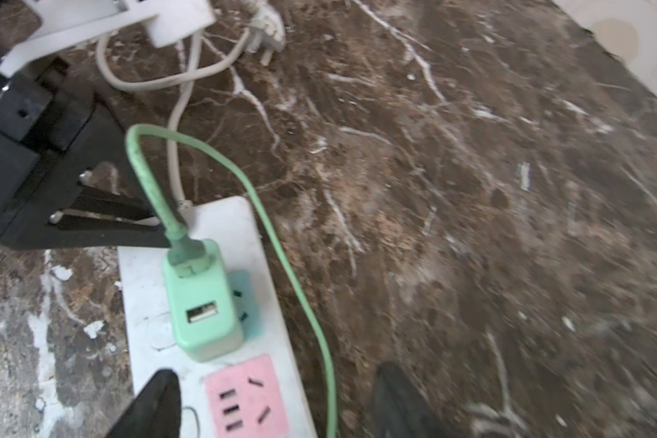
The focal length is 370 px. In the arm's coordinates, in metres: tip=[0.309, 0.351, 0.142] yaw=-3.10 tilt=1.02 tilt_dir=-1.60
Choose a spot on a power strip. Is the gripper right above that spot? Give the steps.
Power strip: pixel (250, 436)
Going straight down, the gripper lands at: (254, 401)
Gap right in the picture ≈ -0.002 m
Gap up in the picture ≈ -0.013 m
Picture right, in the arm's axes = (cos(yaw), sin(yaw)) = (cos(-3.10), sin(-3.10)) = (-0.999, -0.042)
Picture up, in the arm's axes = (-sin(yaw), cos(yaw)) = (0.042, -0.999)
Move = gap right × picture right + gap up × picture up = -0.002 × (-0.999, -0.042) + (-0.013) × (0.042, -0.999) = (0.001, 0.013) m
New position = tip + move = (0.309, 0.351) + (0.001, 0.013) = (0.310, 0.364) m
Length of the move = √(0.001² + 0.013²) = 0.013 m
Lined up (within 0.02 m)? 0.013 < 0.02, so yes
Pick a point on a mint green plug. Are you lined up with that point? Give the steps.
Mint green plug: pixel (205, 323)
Going straight down, the gripper lands at: (254, 401)
Gap right in the picture ≈ -0.024 m
Gap up in the picture ≈ 0.023 m
Picture right, in the arm's axes = (cos(yaw), sin(yaw)) = (cos(-3.10), sin(-3.10)) = (-0.999, -0.042)
Picture up, in the arm's axes = (-sin(yaw), cos(yaw)) = (0.042, -0.999)
Move = gap right × picture right + gap up × picture up = -0.024 × (-0.999, -0.042) + 0.023 × (0.042, -0.999) = (0.025, -0.022) m
New position = tip + move = (0.309, 0.351) + (0.025, -0.022) = (0.334, 0.329) m
Length of the move = √(0.025² + (-0.022)²) = 0.033 m
Lined up (within 0.02 m)? 0.033 ≥ 0.02, so no
